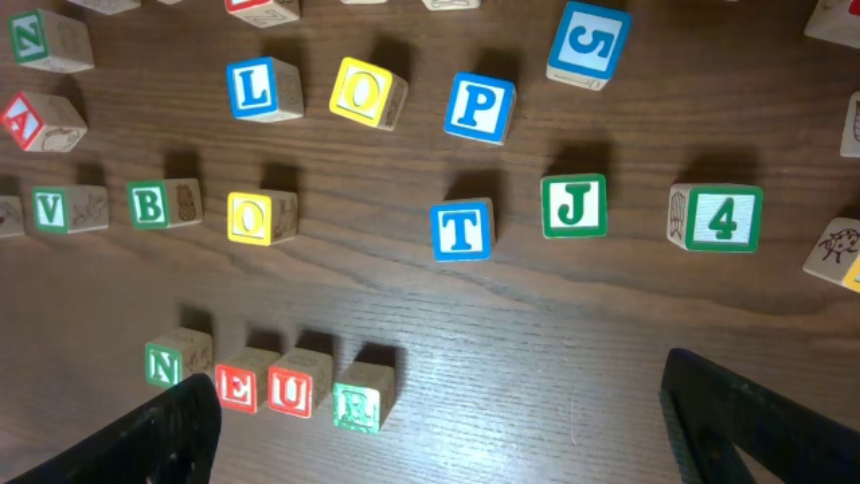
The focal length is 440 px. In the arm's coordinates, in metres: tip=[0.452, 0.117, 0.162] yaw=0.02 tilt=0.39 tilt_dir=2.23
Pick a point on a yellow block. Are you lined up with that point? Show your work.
Yellow block: pixel (249, 206)
Spot straight below the gripper: (496, 268)
Gap right in the picture ≈ -0.142 m
Gap up in the picture ≈ 0.035 m
Picture right, in the arm's axes = (cos(yaw), sin(yaw)) = (cos(0.02), sin(0.02)) = (1.000, 0.020)
Picture up, in the arm's axes = (-sin(yaw), cos(yaw)) = (-0.020, 1.000)
Move = gap right · picture right + gap up · picture up = -0.142 · (1.000, 0.020) + 0.035 · (-0.020, 1.000) = (-0.143, 0.032) m
New position = tip + move = (0.452, 0.117) + (-0.143, 0.032) = (0.309, 0.149) m
Distance to move = √((-0.143)² + 0.032²) = 0.147 m
Lined up (within 0.02 m)? 0.147 ≥ 0.02, so no
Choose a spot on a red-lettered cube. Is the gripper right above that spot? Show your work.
Red-lettered cube: pixel (239, 374)
Spot straight below the gripper: (496, 268)
Gap right in the picture ≈ -0.159 m
Gap up in the picture ≈ -0.074 m
Picture right, in the arm's axes = (cos(yaw), sin(yaw)) = (cos(0.02), sin(0.02)) = (1.000, 0.020)
Picture up, in the arm's axes = (-sin(yaw), cos(yaw)) = (-0.020, 1.000)
Move = gap right · picture right + gap up · picture up = -0.159 · (1.000, 0.020) + (-0.074) · (-0.020, 1.000) = (-0.158, -0.077) m
New position = tip + move = (0.452, 0.117) + (-0.158, -0.077) = (0.294, 0.040) m
Distance to move = √((-0.158)² + (-0.077)²) = 0.176 m
Lined up (within 0.02 m)? 0.176 ≥ 0.02, so no
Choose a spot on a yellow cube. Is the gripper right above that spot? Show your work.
Yellow cube: pixel (368, 94)
Spot straight below the gripper: (496, 268)
Gap right in the picture ≈ -0.065 m
Gap up in the picture ≈ 0.095 m
Picture right, in the arm's axes = (cos(yaw), sin(yaw)) = (cos(0.02), sin(0.02)) = (1.000, 0.020)
Picture up, in the arm's axes = (-sin(yaw), cos(yaw)) = (-0.020, 1.000)
Move = gap right · picture right + gap up · picture up = -0.065 · (1.000, 0.020) + 0.095 · (-0.020, 1.000) = (-0.067, 0.094) m
New position = tip + move = (0.452, 0.117) + (-0.067, 0.094) = (0.385, 0.211) m
Distance to move = √((-0.067)² + 0.094²) = 0.115 m
Lined up (within 0.02 m)? 0.115 ≥ 0.02, so no
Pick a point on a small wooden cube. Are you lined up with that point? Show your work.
Small wooden cube: pixel (178, 354)
Spot straight below the gripper: (496, 268)
Gap right in the picture ≈ -0.206 m
Gap up in the picture ≈ -0.065 m
Picture right, in the arm's axes = (cos(yaw), sin(yaw)) = (cos(0.02), sin(0.02)) = (1.000, 0.020)
Picture up, in the arm's axes = (-sin(yaw), cos(yaw)) = (-0.020, 1.000)
Move = gap right · picture right + gap up · picture up = -0.206 · (1.000, 0.020) + (-0.065) · (-0.020, 1.000) = (-0.205, -0.069) m
New position = tip + move = (0.452, 0.117) + (-0.205, -0.069) = (0.247, 0.048) m
Distance to move = √((-0.205)² + (-0.069)²) = 0.216 m
Lined up (within 0.02 m)? 0.216 ≥ 0.02, so no
